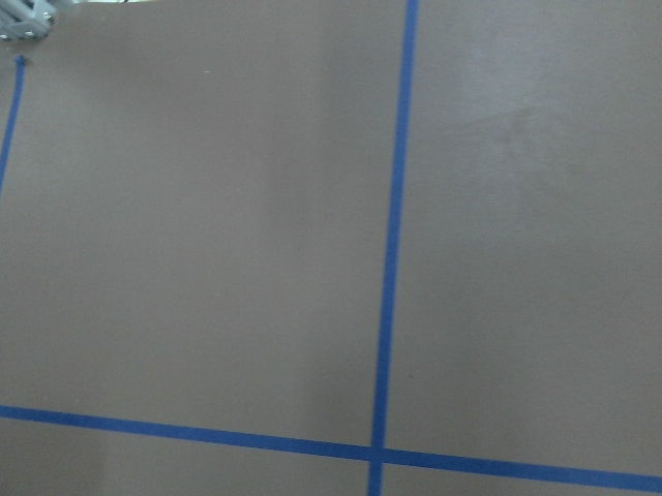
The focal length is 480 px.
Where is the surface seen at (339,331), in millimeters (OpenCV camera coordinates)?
(7, 65, 364)

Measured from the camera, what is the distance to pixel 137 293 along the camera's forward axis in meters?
0.411

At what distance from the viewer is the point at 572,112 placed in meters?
0.356

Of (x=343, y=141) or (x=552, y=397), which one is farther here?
(x=343, y=141)

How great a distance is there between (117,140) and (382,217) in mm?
262

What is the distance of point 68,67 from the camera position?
47.7cm

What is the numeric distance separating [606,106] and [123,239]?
0.406 metres

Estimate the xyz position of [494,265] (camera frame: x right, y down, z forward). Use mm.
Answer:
(119, 14, 348)

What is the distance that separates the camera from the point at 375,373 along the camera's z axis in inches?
13.86

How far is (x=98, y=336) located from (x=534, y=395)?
1.151 feet

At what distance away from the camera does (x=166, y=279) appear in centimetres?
40.7

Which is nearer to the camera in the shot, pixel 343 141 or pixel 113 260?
pixel 343 141

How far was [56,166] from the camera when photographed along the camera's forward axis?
457 millimetres

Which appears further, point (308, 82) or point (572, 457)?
point (308, 82)

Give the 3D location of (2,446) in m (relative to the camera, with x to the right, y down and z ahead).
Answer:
(-0.287, 0.175, 0.413)

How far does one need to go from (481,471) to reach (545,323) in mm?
110

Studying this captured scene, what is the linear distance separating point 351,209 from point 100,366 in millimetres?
251

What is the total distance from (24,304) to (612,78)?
52.8 centimetres

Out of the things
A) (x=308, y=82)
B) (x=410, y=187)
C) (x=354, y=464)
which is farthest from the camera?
(x=308, y=82)

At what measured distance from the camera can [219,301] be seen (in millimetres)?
392

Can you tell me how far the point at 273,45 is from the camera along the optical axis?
0.426 m

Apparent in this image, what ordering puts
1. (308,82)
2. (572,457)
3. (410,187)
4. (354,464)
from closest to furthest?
1. (572,457)
2. (354,464)
3. (410,187)
4. (308,82)

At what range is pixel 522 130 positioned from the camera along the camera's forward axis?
0.362 meters
